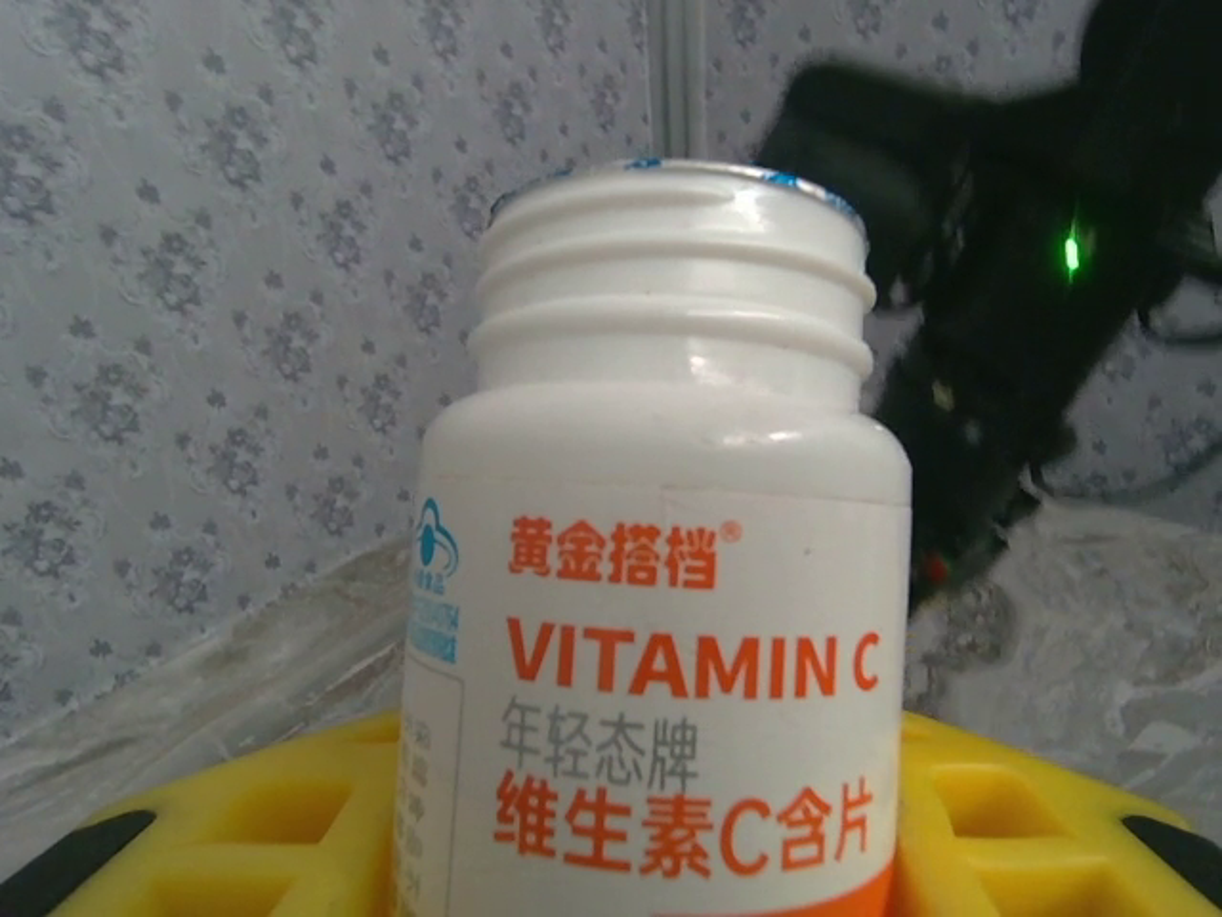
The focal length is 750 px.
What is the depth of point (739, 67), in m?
0.694
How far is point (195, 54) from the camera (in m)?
0.435
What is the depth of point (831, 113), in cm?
22.8
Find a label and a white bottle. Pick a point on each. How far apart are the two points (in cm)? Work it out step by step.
Label: at (655, 679), depth ≈ 5.0 cm
White bottle: at (659, 564), depth ≈ 5.1 cm
Gap across the image ≈ 0.8 cm
Depth gap = 5.1 − 5.0 = 0.1 cm
Distance = √(gap across the image² + depth gap²) = √(0.8² + 0.1²) = 0.8 cm
